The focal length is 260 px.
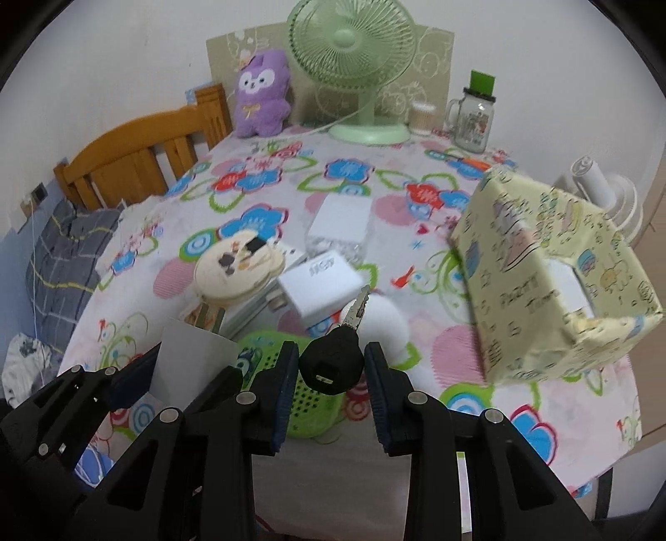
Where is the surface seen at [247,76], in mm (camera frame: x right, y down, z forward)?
(-186, -465, 407)

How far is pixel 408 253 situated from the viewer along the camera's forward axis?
0.816 ft

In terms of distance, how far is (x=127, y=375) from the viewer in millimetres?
92

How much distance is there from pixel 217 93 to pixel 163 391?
2.167ft

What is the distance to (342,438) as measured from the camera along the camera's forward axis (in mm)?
149

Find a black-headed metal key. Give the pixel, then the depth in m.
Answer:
(333, 362), 0.115 m

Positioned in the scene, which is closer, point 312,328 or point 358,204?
point 312,328

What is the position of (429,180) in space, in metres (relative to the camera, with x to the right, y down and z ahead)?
(0.148, -0.157, 0.344)

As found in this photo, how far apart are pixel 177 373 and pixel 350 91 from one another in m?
0.468

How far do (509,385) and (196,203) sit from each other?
433 millimetres

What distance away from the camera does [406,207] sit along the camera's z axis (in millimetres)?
298

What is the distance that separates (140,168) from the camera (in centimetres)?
61.3

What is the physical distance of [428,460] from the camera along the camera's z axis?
0.052 meters

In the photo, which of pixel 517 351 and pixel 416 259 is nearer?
pixel 517 351

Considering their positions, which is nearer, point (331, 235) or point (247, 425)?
point (247, 425)

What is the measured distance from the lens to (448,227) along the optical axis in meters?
0.275

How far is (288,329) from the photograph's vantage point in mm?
202

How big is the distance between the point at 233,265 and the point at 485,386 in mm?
228

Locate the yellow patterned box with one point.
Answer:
(553, 274)
